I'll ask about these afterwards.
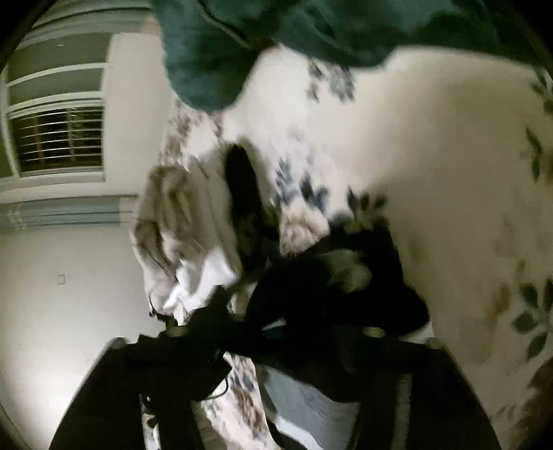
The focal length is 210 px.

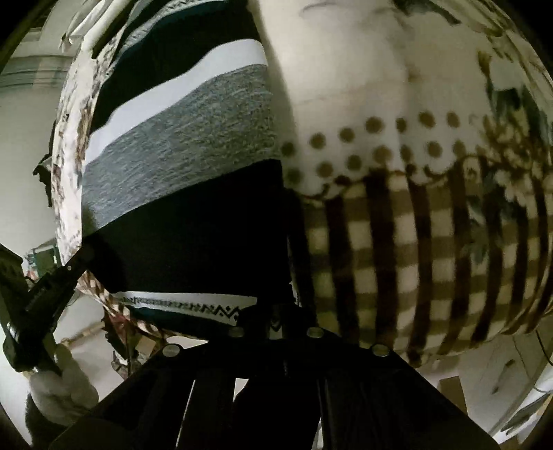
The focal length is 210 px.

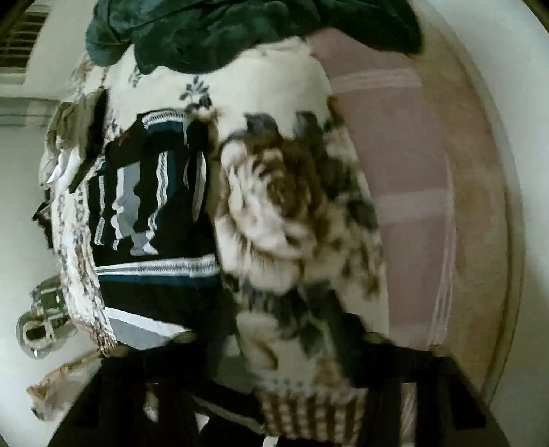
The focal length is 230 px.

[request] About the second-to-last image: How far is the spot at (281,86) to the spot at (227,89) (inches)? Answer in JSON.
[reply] {"value_in": 1.2}
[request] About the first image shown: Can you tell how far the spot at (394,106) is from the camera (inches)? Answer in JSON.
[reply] {"value_in": 5.4}
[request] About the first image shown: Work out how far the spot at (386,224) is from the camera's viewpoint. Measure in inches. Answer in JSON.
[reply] {"value_in": 6.3}
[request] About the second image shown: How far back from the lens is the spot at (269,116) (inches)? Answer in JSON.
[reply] {"value_in": 4.1}
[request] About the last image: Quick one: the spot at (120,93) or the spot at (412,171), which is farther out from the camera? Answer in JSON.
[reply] {"value": "spot at (120,93)"}
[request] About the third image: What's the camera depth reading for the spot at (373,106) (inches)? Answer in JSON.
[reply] {"value_in": 6.5}
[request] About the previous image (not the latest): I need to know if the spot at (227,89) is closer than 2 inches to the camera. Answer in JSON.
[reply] {"value": false}
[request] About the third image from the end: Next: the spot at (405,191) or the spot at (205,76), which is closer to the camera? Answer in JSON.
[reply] {"value": "spot at (405,191)"}
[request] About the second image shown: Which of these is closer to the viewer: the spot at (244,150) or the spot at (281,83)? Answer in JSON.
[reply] {"value": "spot at (281,83)"}
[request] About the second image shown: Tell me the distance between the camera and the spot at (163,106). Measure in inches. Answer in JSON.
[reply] {"value_in": 4.3}
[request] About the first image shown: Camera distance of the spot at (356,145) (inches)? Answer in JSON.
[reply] {"value_in": 6.9}
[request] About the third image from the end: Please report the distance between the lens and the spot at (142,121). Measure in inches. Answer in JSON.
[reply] {"value_in": 44.3}
